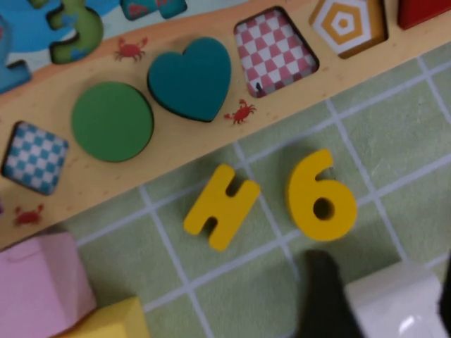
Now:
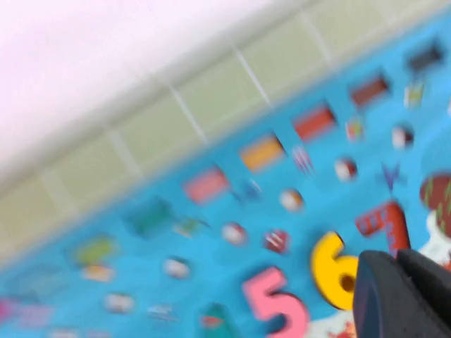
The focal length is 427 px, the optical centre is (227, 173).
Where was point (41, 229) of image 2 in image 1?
out of view
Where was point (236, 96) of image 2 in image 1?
out of view
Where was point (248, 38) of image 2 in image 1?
out of view
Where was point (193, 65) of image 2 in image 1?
out of view
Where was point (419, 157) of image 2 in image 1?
out of view
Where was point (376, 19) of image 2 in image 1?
out of view
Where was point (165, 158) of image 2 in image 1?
out of view
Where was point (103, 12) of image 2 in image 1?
out of view
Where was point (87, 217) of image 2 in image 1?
out of view
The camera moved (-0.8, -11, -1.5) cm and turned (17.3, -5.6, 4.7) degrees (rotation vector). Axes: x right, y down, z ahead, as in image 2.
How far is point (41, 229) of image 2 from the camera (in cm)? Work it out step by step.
Same point in image 1: out of view, so can't triangulate
Estimated depth ≈ 26.1 cm
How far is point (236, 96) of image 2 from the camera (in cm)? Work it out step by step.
Same point in image 1: out of view, so can't triangulate
Estimated depth ≈ 26.7 cm
